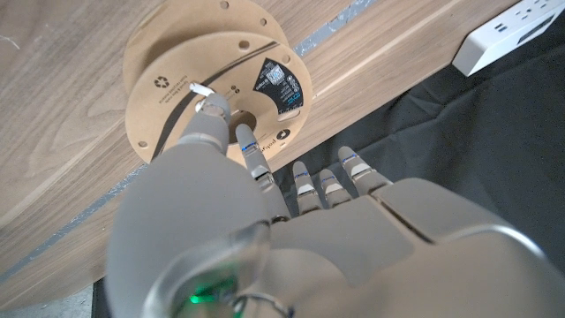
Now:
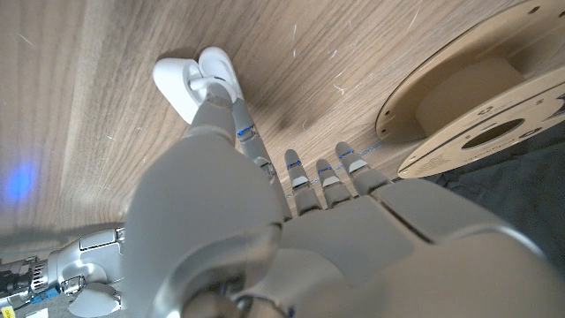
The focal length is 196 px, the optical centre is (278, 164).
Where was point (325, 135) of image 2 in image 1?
[58, 117]
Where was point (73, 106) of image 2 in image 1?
out of view
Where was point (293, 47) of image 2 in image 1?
out of view
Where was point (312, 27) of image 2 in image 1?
out of view
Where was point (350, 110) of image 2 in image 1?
[69, 82]
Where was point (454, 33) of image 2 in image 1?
[142, 0]
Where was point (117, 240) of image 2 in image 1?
out of view
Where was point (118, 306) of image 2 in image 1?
out of view
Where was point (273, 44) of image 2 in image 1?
out of view
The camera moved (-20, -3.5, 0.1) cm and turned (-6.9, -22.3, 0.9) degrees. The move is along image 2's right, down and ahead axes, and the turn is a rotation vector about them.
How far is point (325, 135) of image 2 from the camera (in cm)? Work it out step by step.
Match in image 1: (58, 117)
Lens distortion: small
Without the rotation = (58, 117) rotated by (6.9, 22.3, -0.9) degrees = (178, 109)
Disparity in x = 178 - 325 = -147 px
Pixels from centre = 178 - 278 = -100 px
Depth = (focal length * move right - pixels from centre * move ahead) / disparity = (196 * (-20) - (-100) * 0.1) / (-147) = (-3920 - (-10)) / (-147) = -3910 / (-147) = 26.6 cm
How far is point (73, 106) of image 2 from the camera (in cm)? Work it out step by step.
Match in image 1: out of view, so can't triangulate
Depth ~ 15.1 cm
